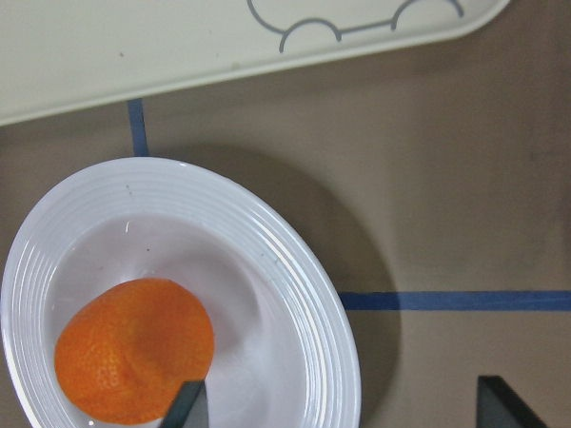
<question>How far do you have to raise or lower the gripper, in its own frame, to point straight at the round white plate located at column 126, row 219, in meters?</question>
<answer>up 0.056</answer>
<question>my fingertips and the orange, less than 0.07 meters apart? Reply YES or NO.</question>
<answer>NO</answer>
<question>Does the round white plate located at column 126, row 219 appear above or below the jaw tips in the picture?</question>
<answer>above</answer>
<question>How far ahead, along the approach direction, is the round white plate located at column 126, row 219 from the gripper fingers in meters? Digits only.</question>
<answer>0.086</answer>
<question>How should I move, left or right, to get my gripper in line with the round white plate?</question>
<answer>left</answer>
